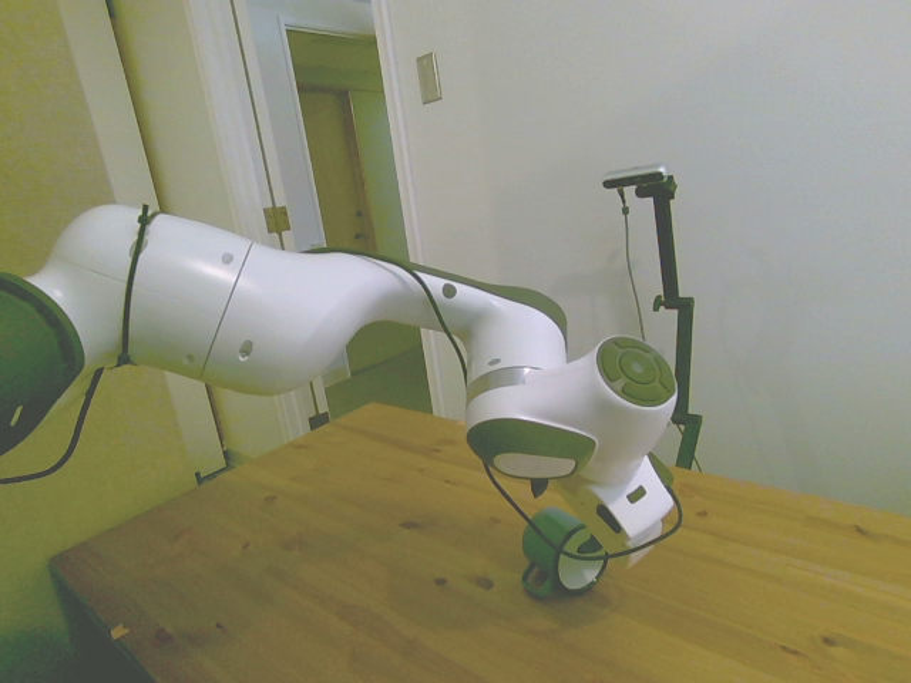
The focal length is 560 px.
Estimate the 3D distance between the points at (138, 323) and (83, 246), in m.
0.05
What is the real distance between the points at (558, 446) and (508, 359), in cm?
8.5
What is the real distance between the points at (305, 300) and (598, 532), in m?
0.41
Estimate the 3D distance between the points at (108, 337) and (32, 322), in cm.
4.5
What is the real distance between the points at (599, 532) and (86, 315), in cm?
51.1
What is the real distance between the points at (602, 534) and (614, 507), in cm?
8.4
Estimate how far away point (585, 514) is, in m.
0.61
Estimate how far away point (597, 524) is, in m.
0.60
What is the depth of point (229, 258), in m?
0.37
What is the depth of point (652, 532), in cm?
55.1
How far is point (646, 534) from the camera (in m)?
0.55
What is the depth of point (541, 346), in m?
0.50
